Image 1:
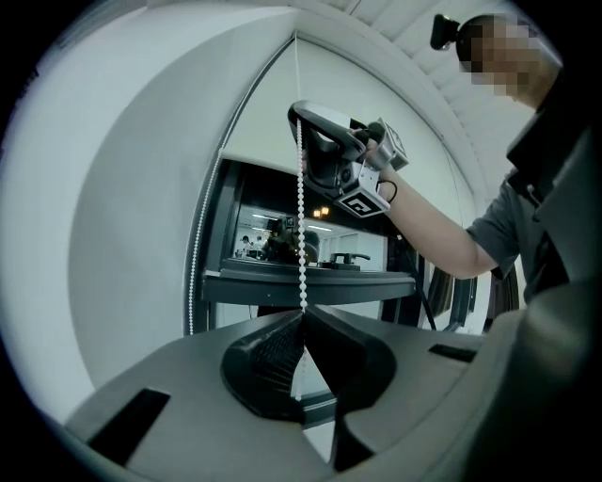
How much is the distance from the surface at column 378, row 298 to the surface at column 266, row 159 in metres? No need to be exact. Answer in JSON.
{"value_m": 0.59}
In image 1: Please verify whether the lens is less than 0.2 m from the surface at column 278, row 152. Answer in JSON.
{"value": false}
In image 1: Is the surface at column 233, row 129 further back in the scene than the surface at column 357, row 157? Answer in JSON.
{"value": true}
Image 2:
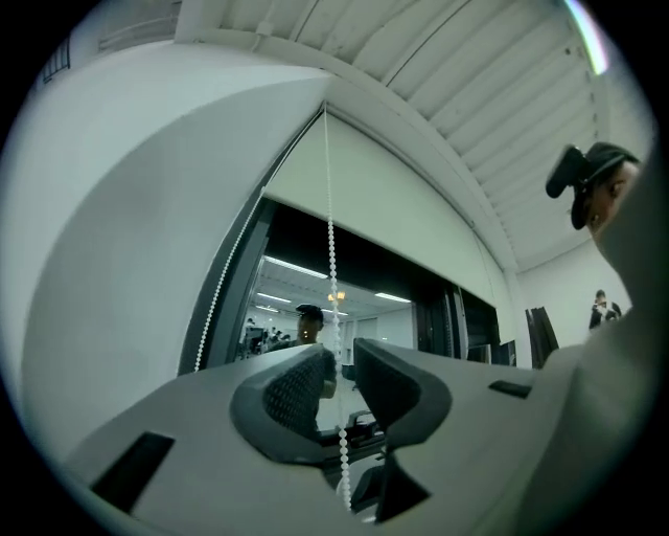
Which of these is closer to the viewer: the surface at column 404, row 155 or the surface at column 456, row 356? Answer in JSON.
{"value": "surface at column 456, row 356"}
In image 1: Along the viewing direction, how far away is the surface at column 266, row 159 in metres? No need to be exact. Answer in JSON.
{"value_m": 0.29}
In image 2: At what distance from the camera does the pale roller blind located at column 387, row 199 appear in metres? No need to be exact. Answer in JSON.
{"value_m": 0.54}
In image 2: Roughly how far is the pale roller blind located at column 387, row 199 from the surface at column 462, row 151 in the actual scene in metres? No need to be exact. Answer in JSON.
{"value_m": 1.17}
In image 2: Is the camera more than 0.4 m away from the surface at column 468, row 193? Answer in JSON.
{"value": true}
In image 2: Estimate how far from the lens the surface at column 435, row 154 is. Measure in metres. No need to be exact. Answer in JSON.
{"value_m": 0.85}
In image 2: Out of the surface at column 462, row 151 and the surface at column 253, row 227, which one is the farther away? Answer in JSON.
{"value": "surface at column 462, row 151"}
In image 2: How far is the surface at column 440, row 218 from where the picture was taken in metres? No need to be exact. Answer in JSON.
{"value_m": 0.79}
